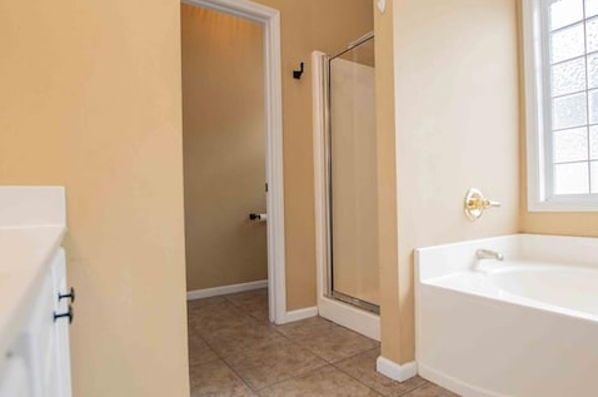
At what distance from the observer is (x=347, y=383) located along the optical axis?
63.6 inches

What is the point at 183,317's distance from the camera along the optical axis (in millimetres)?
1133

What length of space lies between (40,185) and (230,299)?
244 centimetres

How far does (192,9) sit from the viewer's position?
3.35 meters

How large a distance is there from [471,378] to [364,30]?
2.62 m

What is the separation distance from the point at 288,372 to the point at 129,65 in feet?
5.01

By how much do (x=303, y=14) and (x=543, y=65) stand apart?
1.69 metres

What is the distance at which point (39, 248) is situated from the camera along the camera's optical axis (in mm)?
668

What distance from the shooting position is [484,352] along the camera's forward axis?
138 centimetres

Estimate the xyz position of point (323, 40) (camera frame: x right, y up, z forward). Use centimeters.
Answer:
(20, 122, 266)

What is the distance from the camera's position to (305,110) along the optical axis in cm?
259

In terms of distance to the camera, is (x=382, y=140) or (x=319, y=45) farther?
(x=319, y=45)

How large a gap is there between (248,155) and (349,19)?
160 centimetres

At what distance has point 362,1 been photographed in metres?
2.86

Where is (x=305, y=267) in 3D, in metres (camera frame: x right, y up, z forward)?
(0.06, -0.52, 2.58)

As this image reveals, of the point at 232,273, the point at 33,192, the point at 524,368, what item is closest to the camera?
the point at 33,192

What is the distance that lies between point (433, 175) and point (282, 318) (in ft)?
4.83

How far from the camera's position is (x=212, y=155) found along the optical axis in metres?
3.42

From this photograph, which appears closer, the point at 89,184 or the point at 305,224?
the point at 89,184

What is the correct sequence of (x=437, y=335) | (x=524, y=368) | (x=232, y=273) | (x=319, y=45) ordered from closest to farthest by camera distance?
1. (x=524, y=368)
2. (x=437, y=335)
3. (x=319, y=45)
4. (x=232, y=273)

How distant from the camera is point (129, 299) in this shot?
41.9 inches

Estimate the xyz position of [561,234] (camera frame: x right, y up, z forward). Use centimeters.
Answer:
(159, -22, 197)
